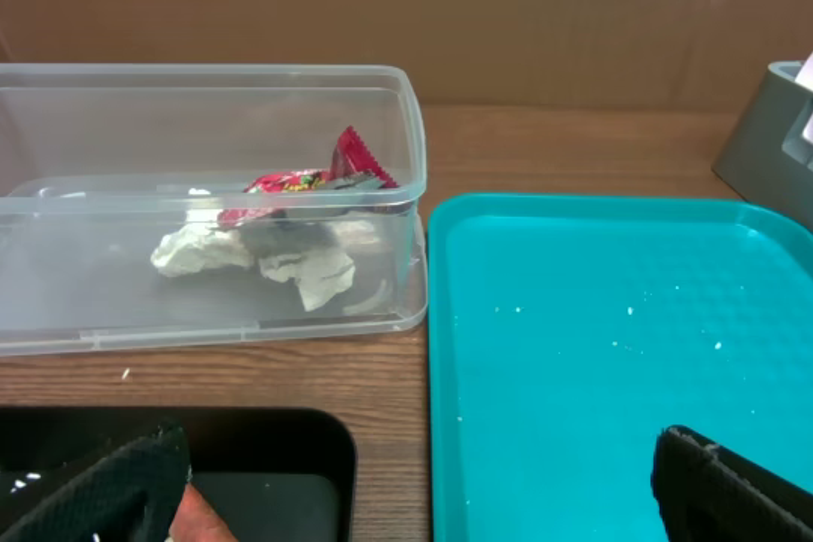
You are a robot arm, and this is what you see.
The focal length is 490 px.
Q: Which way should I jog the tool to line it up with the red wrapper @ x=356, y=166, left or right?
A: left
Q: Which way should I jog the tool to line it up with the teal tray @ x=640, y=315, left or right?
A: right
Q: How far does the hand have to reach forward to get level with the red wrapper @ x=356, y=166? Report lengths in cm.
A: 17 centimetres
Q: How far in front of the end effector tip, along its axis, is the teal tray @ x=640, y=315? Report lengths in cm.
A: 21 centimetres
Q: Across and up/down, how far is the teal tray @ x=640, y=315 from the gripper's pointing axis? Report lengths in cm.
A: 15 centimetres right, 10 centimetres down
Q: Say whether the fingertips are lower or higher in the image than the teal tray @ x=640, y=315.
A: lower
